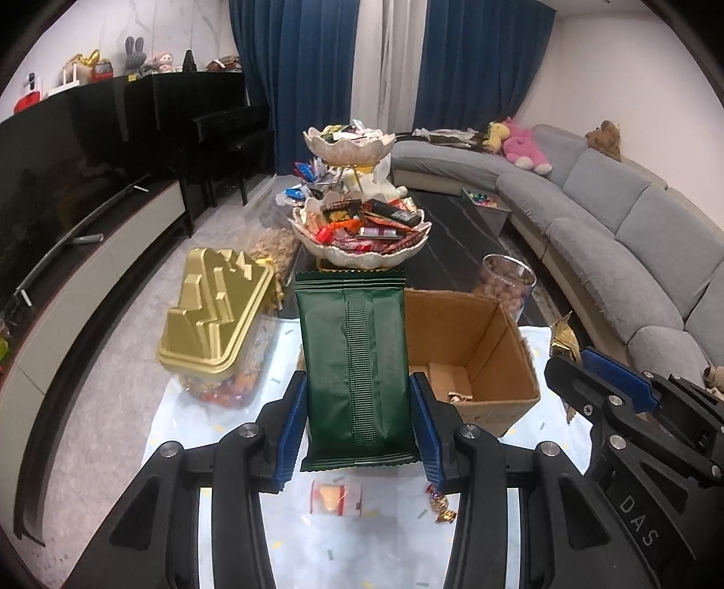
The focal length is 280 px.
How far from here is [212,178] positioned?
65.34 inches

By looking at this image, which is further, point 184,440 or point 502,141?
point 502,141

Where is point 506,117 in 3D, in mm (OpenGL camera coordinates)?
(1393, 1796, -1900)

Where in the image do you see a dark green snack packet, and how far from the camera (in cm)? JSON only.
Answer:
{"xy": [355, 362], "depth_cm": 11.8}

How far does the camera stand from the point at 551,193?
1.316m

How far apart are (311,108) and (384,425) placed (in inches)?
102.21

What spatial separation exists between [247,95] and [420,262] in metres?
2.600

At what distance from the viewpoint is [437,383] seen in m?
0.384

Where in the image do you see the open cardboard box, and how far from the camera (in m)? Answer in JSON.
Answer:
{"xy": [507, 349], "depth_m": 0.298}

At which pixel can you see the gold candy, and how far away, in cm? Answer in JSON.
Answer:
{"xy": [563, 340], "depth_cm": 11.1}

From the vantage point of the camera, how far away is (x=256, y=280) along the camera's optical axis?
1.258ft

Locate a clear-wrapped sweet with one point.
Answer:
[335,498]

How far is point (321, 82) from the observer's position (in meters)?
1.773

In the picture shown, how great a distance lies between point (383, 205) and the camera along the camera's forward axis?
584mm

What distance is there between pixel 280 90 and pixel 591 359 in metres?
2.704

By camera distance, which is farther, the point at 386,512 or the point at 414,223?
the point at 414,223

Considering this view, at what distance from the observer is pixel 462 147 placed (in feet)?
5.716

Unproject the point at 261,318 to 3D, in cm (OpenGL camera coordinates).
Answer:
(-13.8, -1.5, -38.0)

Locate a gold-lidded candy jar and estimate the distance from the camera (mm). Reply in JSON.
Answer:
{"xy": [217, 317], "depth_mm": 305}

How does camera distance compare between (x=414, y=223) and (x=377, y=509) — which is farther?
(x=414, y=223)

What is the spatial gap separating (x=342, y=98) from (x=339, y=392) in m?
2.551

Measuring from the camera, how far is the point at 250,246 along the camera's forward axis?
0.488 meters
